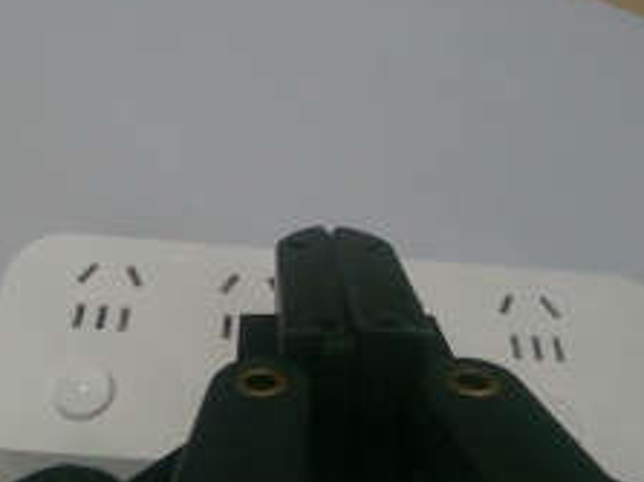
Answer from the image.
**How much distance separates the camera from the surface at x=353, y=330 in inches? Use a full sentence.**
The image puts the surface at x=353, y=330 at a depth of 3.1 inches.

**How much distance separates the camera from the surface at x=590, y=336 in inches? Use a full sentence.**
The image puts the surface at x=590, y=336 at a depth of 7.5 inches.

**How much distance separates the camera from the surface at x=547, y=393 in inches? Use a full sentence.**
The image puts the surface at x=547, y=393 at a depth of 7.0 inches.

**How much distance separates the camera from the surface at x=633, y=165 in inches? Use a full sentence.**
The image puts the surface at x=633, y=165 at a depth of 11.2 inches.

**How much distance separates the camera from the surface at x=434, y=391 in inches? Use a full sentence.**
The image puts the surface at x=434, y=391 at a depth of 2.8 inches.

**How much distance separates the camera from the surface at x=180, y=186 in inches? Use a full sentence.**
The image puts the surface at x=180, y=186 at a depth of 9.5 inches.

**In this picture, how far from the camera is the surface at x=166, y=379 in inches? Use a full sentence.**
As far as I can tell, the surface at x=166, y=379 is 6.4 inches from the camera.

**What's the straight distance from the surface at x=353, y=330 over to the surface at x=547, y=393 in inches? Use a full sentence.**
Taking depth into account, the surface at x=353, y=330 and the surface at x=547, y=393 are 4.6 inches apart.

